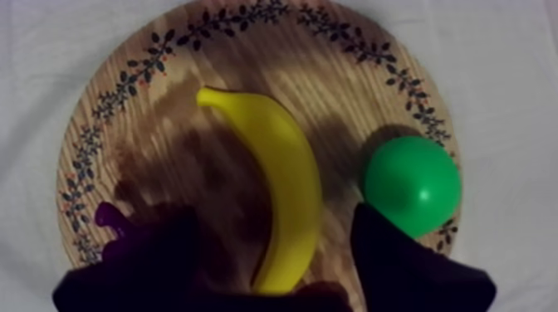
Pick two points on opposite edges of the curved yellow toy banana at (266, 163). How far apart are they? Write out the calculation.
Actual size ≈ 12.0 cm
Opposite edges: (245, 93), (300, 278)
Size in pixels = √((300 − 245)² + (278 − 93)²) = 193 px
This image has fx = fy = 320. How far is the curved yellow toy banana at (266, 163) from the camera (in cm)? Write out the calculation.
Depth = focal length × actual size / size in pixels = 320 × 12.0 / 193 = 19.9 cm
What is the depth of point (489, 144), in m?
0.246
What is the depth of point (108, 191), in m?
0.191
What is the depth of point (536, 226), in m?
0.273
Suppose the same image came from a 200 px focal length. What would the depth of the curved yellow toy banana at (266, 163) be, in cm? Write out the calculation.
Depth = focal length × actual size / size in pixels = 200 × 12.0 / 193 = 12.4 cm
